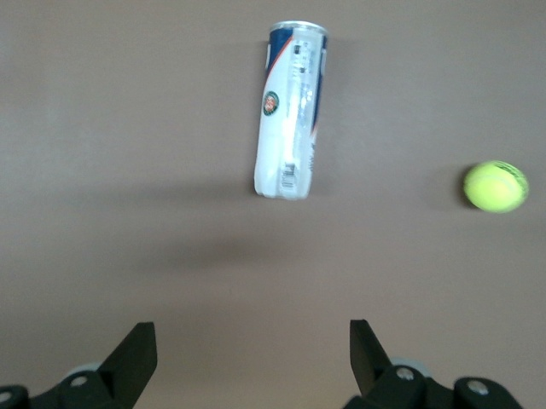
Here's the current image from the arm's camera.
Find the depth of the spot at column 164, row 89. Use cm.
The estimated depth of the spot at column 164, row 89 from the camera is 47.1 centimeters.
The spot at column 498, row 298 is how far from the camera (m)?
The estimated depth of the spot at column 498, row 298 from the camera is 0.494 meters.
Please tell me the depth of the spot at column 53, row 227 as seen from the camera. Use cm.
From the viewpoint of this photo, the spot at column 53, row 227 is 50.9 centimeters away.
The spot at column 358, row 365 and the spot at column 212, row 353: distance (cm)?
Taking depth into account, the spot at column 358, row 365 and the spot at column 212, row 353 are 45.0 centimeters apart.
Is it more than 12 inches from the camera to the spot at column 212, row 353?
Yep
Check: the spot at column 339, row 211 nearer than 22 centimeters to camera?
Nope
